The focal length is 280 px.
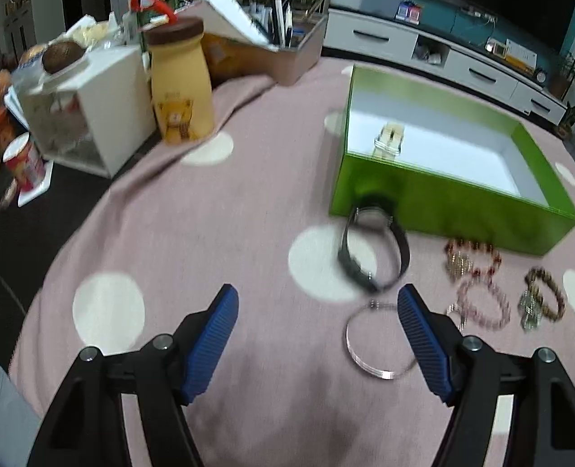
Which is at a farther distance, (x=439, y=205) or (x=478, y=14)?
(x=478, y=14)

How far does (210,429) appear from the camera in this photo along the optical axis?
0.462 feet

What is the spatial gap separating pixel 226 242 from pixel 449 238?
205 mm

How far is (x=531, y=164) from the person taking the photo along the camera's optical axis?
0.258 m

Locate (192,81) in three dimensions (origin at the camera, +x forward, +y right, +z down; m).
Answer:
(0.244, -0.103, -0.154)

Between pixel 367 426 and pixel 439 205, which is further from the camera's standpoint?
pixel 439 205

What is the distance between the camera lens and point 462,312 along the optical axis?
19.3 centimetres

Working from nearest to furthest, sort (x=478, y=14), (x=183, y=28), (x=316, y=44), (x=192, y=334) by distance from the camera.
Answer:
(x=192, y=334) → (x=183, y=28) → (x=316, y=44) → (x=478, y=14)

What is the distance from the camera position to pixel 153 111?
0.964ft

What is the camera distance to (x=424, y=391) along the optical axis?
0.158 metres

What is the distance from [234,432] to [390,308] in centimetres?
14.4

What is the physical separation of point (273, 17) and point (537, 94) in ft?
7.054

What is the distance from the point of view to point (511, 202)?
0.179 m

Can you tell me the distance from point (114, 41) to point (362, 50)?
5.378ft

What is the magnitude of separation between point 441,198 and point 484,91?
6.504 ft

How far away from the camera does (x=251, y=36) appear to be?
0.310 meters

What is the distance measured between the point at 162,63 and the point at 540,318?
18.02 inches

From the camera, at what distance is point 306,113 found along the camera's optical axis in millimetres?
348

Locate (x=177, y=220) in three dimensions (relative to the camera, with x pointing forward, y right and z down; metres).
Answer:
(0.234, -0.099, -0.010)

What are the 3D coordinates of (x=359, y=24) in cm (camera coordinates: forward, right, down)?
(132.5, 42.0, -130.4)

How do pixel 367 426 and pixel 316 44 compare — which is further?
pixel 316 44

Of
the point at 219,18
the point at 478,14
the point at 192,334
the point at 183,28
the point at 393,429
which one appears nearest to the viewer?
the point at 192,334

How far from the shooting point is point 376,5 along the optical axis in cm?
122.1
